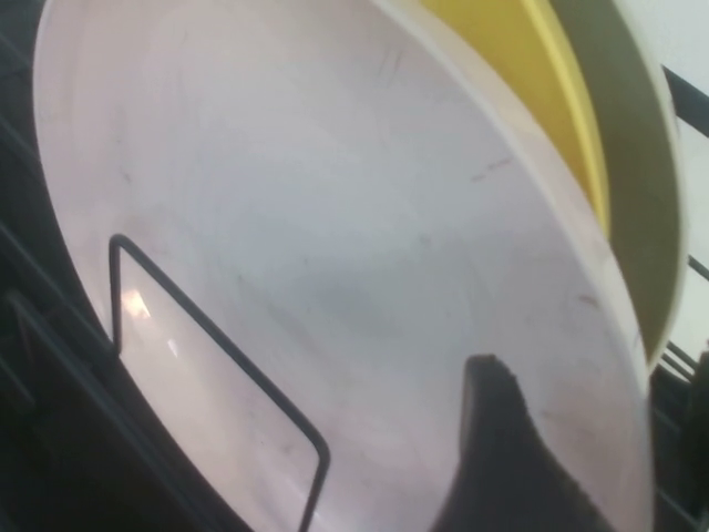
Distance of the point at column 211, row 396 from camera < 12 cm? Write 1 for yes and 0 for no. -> 0
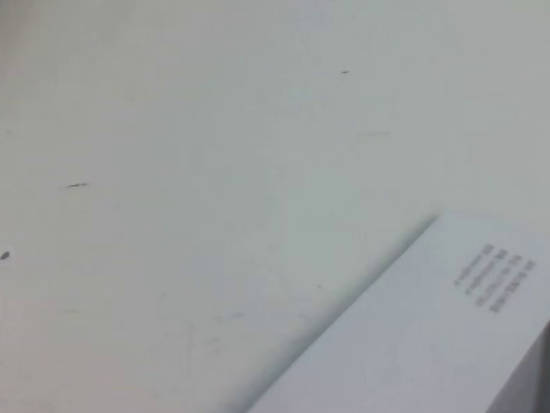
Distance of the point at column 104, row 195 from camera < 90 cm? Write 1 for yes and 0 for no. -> 1
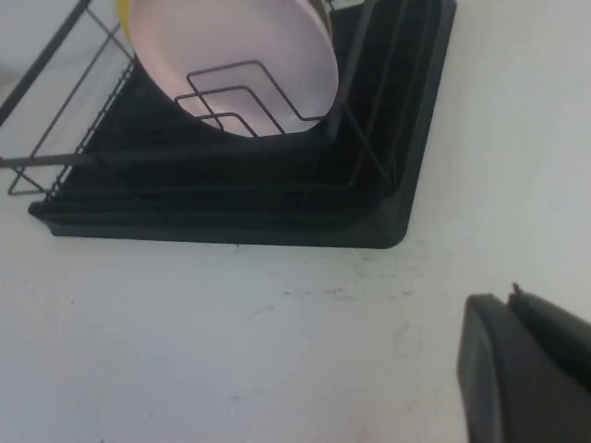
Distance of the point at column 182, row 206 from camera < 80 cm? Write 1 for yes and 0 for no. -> 1
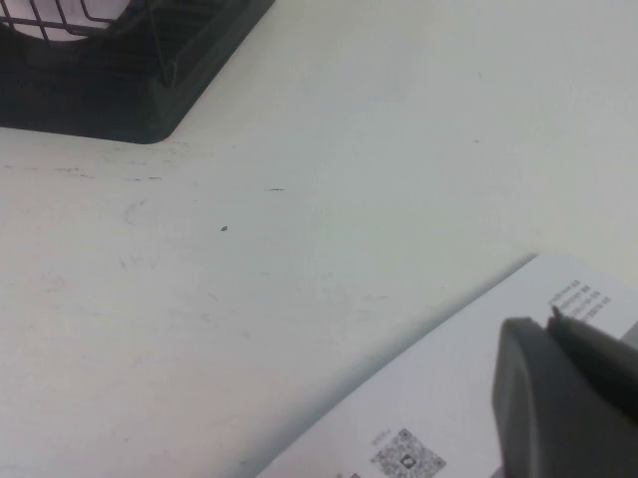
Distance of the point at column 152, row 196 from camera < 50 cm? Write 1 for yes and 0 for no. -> 1
